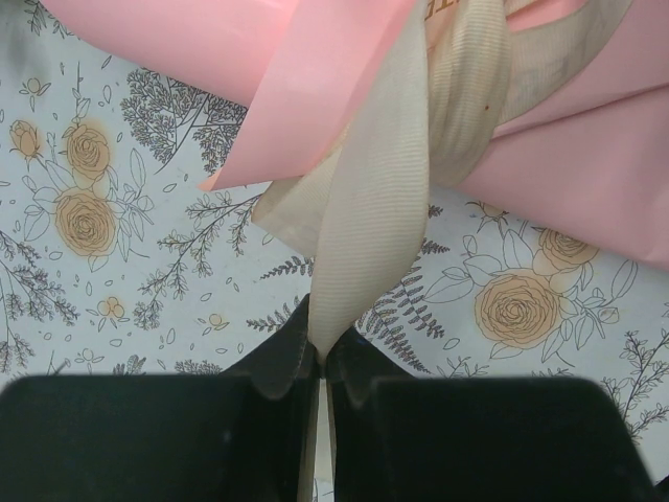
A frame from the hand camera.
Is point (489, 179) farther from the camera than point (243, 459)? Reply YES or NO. YES
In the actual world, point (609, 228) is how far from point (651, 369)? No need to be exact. around 9 cm
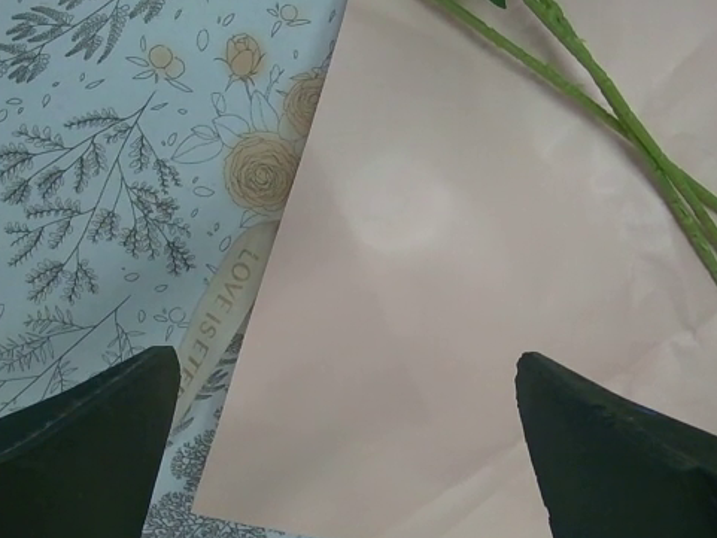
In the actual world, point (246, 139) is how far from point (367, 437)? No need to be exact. around 17 cm
